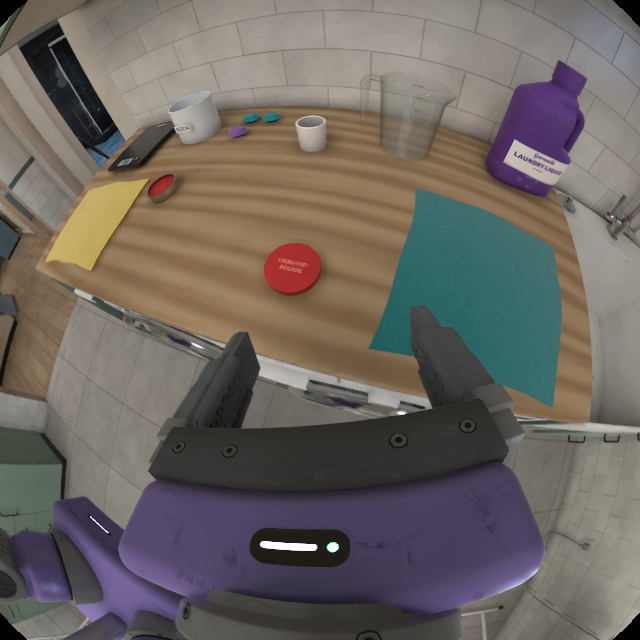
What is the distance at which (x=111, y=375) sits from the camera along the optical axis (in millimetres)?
1227

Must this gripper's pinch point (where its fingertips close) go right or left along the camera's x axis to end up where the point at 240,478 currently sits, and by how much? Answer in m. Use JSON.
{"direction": "left", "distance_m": 0.025}

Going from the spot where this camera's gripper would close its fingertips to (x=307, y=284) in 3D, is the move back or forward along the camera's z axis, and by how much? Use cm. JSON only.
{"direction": "forward", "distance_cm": 16.0}

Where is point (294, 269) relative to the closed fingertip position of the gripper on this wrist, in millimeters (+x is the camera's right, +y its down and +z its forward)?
(-38, -75, 168)

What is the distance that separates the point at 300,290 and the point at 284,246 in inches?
2.76

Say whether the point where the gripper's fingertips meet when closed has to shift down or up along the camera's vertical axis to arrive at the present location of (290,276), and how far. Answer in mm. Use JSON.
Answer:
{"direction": "up", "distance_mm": 65}

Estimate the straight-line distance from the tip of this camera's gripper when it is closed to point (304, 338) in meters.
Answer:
0.15

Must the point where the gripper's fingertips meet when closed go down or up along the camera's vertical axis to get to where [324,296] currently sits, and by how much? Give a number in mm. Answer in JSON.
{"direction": "up", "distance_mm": 40}

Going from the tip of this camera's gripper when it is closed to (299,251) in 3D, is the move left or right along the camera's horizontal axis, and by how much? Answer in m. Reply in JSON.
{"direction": "left", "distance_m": 0.033}

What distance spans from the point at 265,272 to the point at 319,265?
0.226ft

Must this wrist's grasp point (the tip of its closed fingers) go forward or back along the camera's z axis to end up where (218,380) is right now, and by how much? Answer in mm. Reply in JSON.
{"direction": "back", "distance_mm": 43}

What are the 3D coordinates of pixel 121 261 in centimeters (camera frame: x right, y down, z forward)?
(-35.8, -10.5, 36.9)

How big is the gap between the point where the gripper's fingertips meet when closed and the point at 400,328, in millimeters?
168

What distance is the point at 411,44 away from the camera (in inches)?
11.29

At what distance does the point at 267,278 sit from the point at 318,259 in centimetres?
6.8

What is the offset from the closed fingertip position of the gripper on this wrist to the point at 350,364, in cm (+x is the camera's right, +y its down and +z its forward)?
(2.8, 3.8, 13.4)

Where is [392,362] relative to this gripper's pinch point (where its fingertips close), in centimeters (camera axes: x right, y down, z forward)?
(7.6, 3.6, 13.2)

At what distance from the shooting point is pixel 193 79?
17.16 inches

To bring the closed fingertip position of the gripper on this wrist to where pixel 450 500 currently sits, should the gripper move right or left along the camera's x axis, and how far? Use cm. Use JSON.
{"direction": "right", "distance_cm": 1.9}

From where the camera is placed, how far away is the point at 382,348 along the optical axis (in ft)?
0.95
